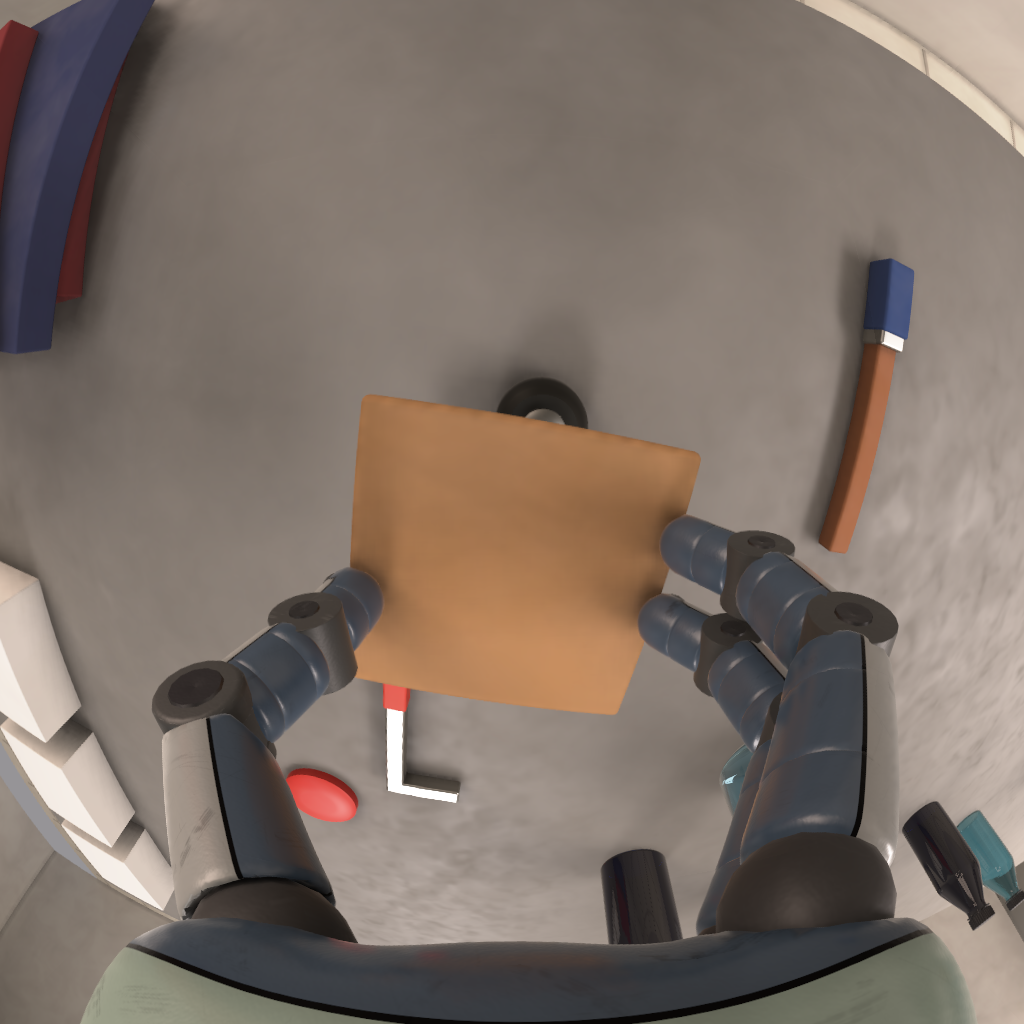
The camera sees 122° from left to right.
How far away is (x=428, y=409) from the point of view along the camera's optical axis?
0.116 meters

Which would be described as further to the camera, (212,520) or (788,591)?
(212,520)

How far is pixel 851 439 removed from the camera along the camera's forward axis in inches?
9.33

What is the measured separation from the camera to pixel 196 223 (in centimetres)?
20.9

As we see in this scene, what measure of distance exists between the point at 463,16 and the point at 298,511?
1.030 ft

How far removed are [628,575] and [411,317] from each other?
17.6 centimetres

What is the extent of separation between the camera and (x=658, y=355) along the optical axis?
0.767 feet

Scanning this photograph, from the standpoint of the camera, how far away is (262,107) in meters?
0.186

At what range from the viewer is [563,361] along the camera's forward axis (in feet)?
0.777

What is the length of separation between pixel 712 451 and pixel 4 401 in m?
0.555

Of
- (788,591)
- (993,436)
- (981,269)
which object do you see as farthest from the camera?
(993,436)

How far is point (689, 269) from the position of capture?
21.8 cm

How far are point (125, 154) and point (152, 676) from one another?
0.413m

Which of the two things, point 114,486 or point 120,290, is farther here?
point 114,486

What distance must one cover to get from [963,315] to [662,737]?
1.250 ft

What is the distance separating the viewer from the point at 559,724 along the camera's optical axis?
31.4cm

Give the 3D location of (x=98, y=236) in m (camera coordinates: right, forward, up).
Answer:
(-0.286, 0.205, 0.191)

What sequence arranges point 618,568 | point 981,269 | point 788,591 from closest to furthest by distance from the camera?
point 788,591 < point 618,568 < point 981,269

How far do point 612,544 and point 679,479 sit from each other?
25 mm

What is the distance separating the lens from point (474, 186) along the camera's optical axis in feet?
0.680

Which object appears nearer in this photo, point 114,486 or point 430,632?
point 430,632

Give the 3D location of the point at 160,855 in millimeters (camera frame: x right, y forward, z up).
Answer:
(-517, 443, -505)

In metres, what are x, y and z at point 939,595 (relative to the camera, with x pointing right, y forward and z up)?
(0.348, 0.278, -0.068)
